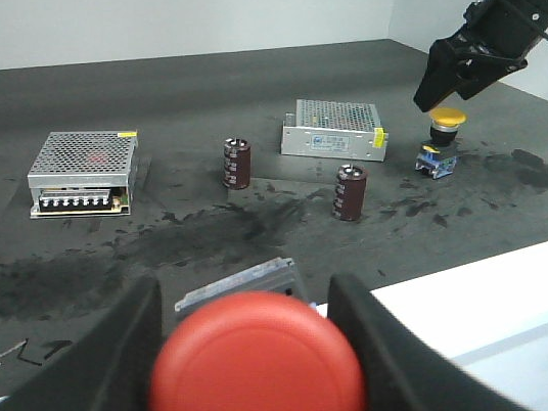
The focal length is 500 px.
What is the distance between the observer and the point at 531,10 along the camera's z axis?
46.8cm

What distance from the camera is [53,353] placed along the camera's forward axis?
35.8cm

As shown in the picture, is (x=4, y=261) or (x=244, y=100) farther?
(x=244, y=100)

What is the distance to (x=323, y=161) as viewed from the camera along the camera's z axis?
0.63 m

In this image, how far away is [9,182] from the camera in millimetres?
547

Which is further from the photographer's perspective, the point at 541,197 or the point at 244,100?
the point at 244,100

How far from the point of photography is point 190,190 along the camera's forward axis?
0.55 metres

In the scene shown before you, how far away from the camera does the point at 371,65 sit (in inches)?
39.15

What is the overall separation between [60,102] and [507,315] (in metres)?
0.66

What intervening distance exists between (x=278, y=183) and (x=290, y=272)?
308 mm

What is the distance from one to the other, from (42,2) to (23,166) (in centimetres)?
40.9

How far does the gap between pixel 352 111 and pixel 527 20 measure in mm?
244

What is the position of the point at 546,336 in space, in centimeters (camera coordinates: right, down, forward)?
(21.8, 10.5, 42.6)

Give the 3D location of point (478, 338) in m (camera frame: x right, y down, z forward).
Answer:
(0.148, 0.096, 0.383)

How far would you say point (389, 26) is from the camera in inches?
46.25

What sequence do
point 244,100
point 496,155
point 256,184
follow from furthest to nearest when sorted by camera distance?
point 244,100, point 496,155, point 256,184

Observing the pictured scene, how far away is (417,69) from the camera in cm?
98.7

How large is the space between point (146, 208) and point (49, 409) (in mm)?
468

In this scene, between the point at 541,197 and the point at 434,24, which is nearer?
the point at 541,197

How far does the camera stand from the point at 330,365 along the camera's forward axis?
8.1 centimetres

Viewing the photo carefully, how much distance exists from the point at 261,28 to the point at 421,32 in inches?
13.66

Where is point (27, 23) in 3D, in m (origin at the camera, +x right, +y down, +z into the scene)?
(-0.425, -0.315, 0.844)

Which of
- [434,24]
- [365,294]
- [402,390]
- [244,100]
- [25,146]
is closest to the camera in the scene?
[402,390]
